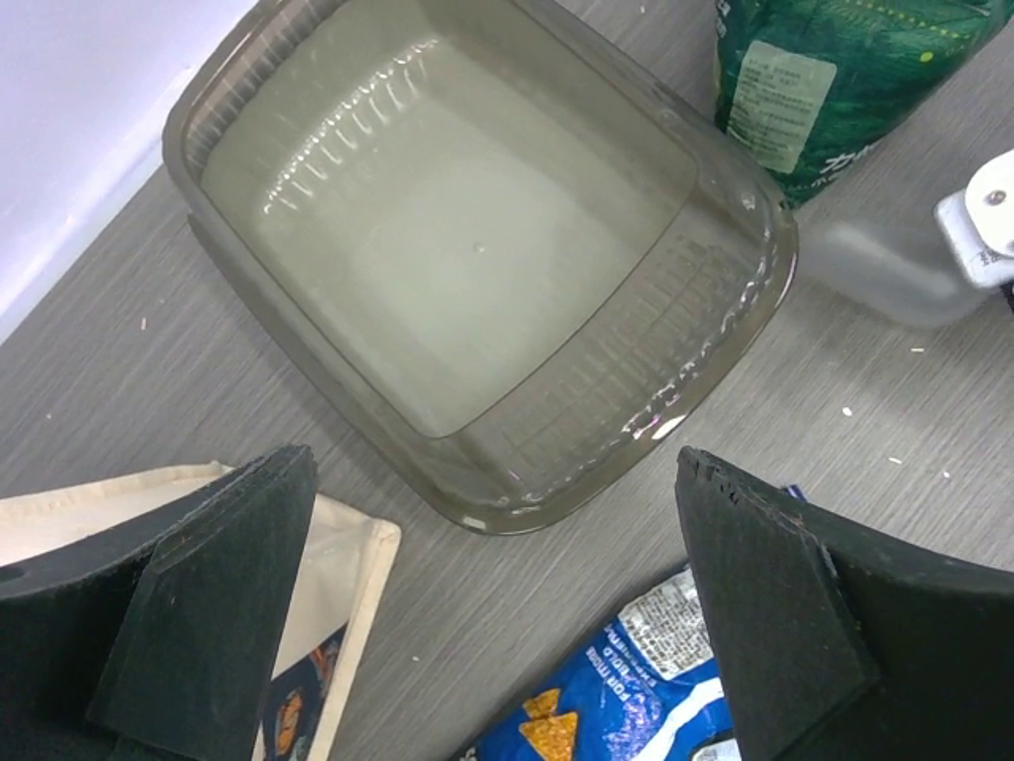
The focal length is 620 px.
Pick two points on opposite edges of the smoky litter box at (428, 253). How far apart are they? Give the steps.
Physical size ~ 25.2 cm
Opposite edges: (308, 374), (625, 57)
Size in the image = sqrt((625 - 308)**2 + (374 - 57)**2) = 448 px
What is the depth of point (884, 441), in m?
0.365
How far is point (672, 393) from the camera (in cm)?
31.9
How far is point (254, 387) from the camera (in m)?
0.450
